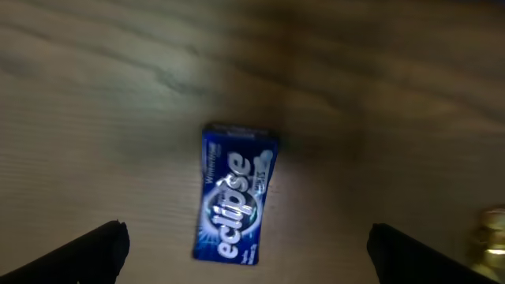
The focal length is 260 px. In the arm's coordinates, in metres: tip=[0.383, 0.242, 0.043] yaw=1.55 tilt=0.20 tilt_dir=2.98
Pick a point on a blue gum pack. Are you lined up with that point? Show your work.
Blue gum pack: pixel (235, 193)
Where the gripper would land: (250, 189)
Offset right in the image ≈ -0.007 m
Offset up in the image ≈ -0.002 m
Image right, in the arm's axes = (cos(yaw), sin(yaw)) = (cos(1.55), sin(1.55)) = (0.021, 1.000)
Image up, in the arm's axes = (-sin(yaw), cos(yaw)) = (-1.000, 0.021)
Move = offset right * image right + offset up * image up = -0.007 * (0.021, 1.000) + (-0.002) * (-1.000, 0.021) = (0.002, -0.007) m
Target = tip + move = (0.383, 0.242) + (0.002, -0.007) = (0.385, 0.235) m
Length of the move = sqrt(0.002^2 + (-0.007)^2) = 0.007 m
Lined up (within 0.02 m)? 0.007 < 0.02, so yes
